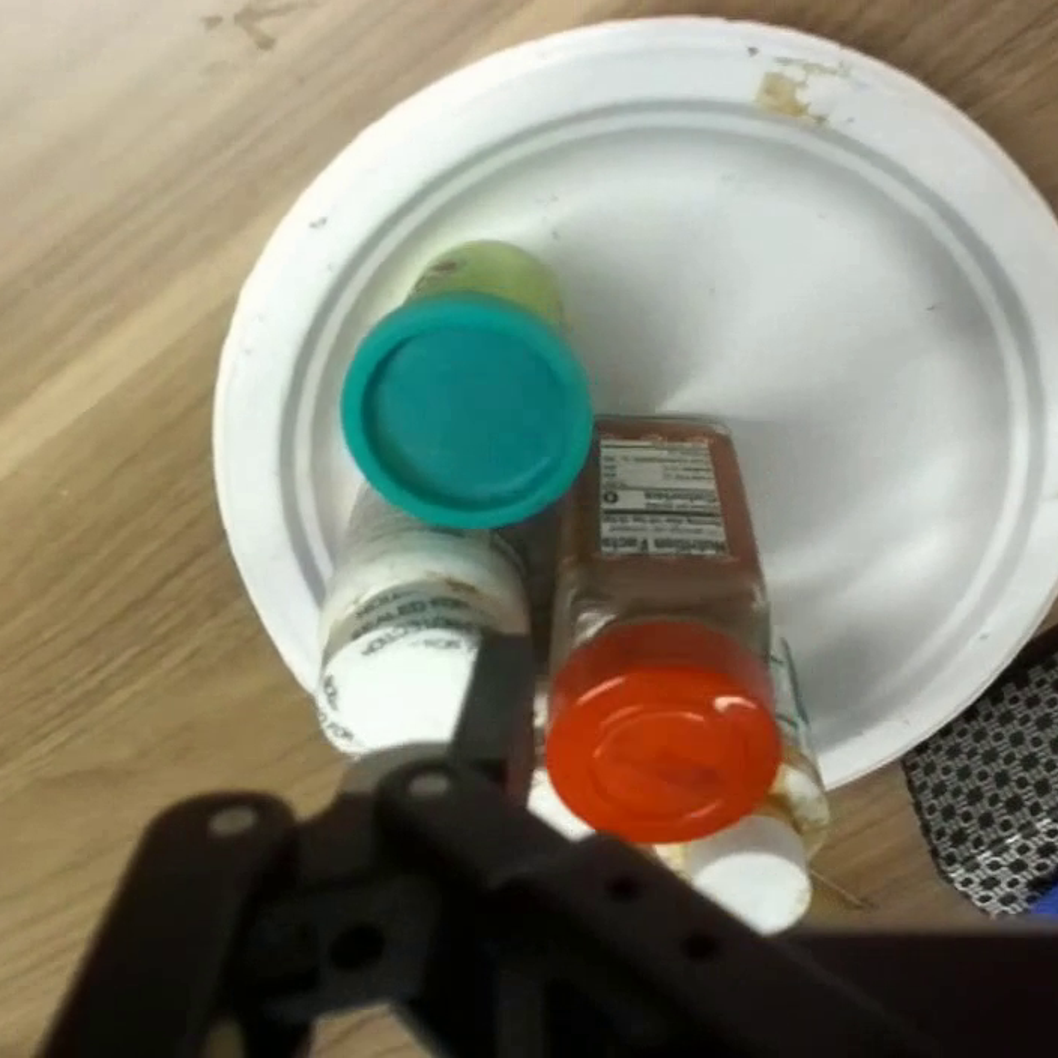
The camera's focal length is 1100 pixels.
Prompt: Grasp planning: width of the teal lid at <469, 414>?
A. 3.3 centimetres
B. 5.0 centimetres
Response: B

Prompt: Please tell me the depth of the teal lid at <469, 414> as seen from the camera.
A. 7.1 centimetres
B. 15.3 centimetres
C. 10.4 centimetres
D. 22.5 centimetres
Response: D

